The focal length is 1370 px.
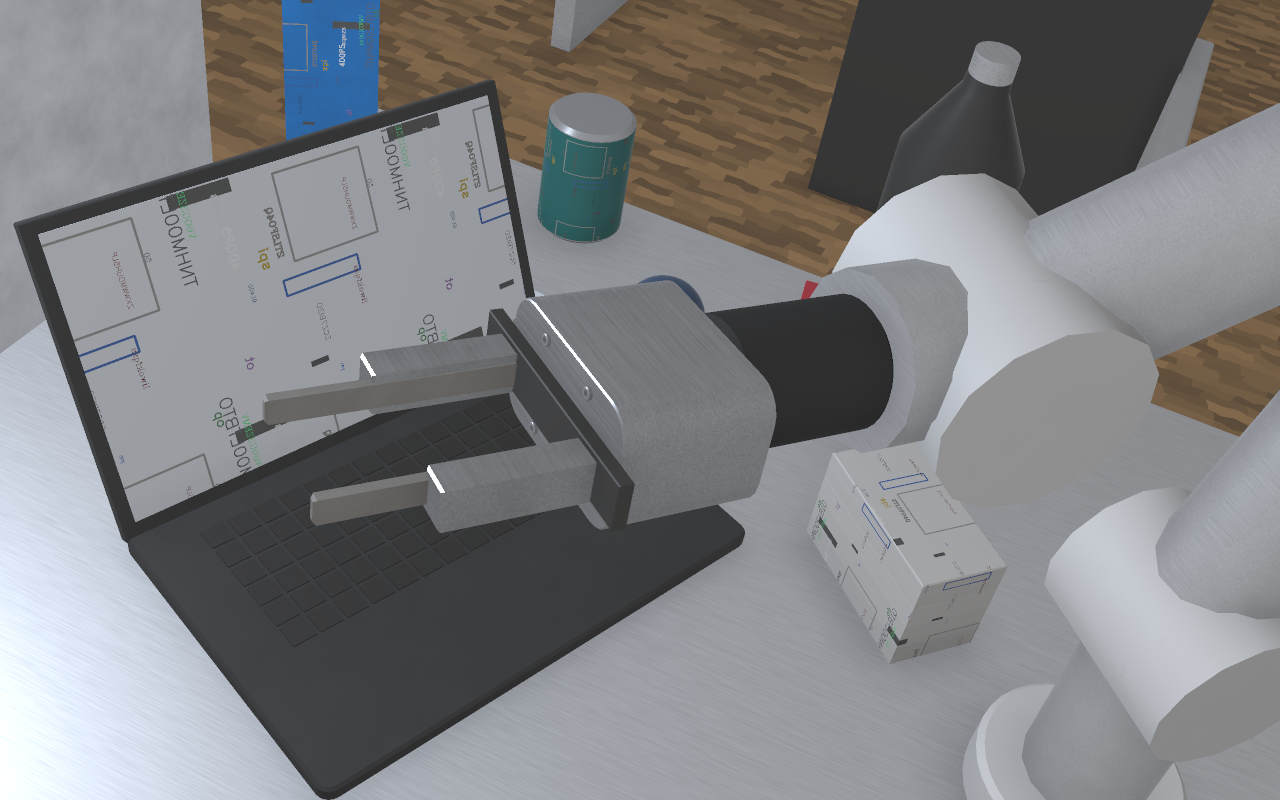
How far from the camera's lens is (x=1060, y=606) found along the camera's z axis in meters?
0.750

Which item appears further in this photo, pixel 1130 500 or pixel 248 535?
pixel 248 535

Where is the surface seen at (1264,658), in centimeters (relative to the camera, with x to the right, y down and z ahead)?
(30.1, 12.5, 66.3)

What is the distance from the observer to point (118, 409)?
84.6 cm

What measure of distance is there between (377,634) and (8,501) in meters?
0.267

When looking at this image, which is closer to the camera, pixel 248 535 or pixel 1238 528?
pixel 1238 528

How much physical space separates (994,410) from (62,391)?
27.69 inches

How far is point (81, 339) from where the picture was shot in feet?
2.695

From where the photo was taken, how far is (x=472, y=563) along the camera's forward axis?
897 mm

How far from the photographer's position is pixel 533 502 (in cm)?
45.4

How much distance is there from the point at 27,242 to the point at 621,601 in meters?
0.418

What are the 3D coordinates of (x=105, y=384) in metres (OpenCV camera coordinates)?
(-0.326, -0.009, 0.837)

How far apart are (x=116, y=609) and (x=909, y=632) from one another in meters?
0.498

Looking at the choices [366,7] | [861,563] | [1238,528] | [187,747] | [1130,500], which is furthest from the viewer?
[366,7]

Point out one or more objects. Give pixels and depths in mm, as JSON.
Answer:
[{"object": "can", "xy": [585, 167], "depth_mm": 1138}, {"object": "box", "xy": [904, 551], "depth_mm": 869}]

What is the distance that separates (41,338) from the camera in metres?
1.011

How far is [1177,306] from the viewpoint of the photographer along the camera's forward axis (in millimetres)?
539

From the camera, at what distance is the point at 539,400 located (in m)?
0.494
